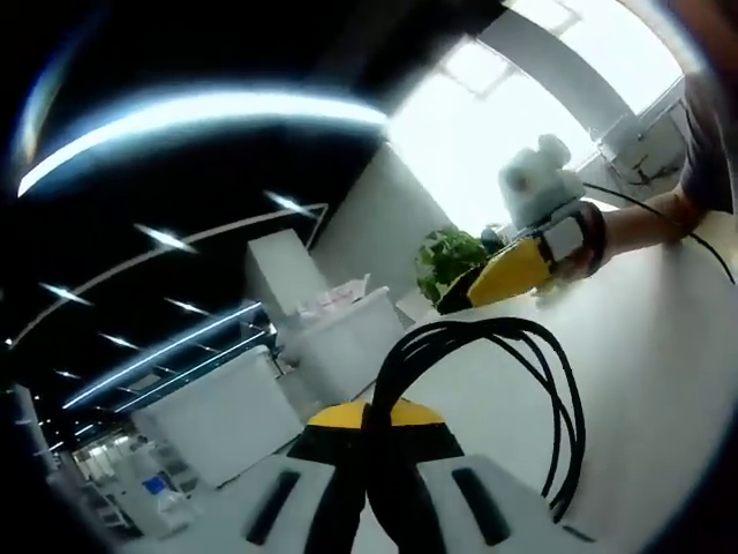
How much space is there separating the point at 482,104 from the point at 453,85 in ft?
1.265

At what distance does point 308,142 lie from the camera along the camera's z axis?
2.290m

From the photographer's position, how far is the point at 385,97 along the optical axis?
221.0 cm

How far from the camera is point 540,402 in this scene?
0.188 m

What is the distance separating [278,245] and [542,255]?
10.695 feet

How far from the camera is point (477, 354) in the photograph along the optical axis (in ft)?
1.390

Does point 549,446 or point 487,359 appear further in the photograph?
point 487,359

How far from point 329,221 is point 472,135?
101.54 inches

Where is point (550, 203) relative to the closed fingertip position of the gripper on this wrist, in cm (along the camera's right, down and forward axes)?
(15.1, -11.7, 3.9)

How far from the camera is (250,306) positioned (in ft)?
14.120

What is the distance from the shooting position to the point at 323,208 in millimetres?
3532

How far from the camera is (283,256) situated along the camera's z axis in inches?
117.37

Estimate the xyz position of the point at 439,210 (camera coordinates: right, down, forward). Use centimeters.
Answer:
(68.9, -78.8, 256.7)

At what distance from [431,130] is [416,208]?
3.092 feet

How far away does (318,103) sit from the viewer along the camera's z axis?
1.612 m

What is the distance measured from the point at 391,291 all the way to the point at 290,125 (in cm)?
249.2

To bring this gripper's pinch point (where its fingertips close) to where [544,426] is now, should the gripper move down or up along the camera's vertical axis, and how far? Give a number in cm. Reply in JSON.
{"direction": "down", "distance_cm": 8.1}

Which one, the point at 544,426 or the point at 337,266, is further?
the point at 337,266

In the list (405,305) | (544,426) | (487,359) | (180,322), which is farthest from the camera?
(180,322)

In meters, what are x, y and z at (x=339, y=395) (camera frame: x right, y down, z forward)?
(-0.112, 0.332, 0.652)

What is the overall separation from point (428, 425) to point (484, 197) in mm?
2560

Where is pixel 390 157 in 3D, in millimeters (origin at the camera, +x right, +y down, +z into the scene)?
(153, -1526, 2723)

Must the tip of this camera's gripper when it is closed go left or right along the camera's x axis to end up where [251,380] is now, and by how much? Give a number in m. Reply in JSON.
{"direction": "left", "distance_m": 0.325}

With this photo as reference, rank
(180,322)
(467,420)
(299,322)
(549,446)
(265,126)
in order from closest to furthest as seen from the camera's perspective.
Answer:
(549,446) < (467,420) < (299,322) < (265,126) < (180,322)

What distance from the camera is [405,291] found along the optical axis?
3274mm

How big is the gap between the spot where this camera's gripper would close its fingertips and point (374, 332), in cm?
66.5

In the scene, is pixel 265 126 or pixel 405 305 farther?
pixel 265 126
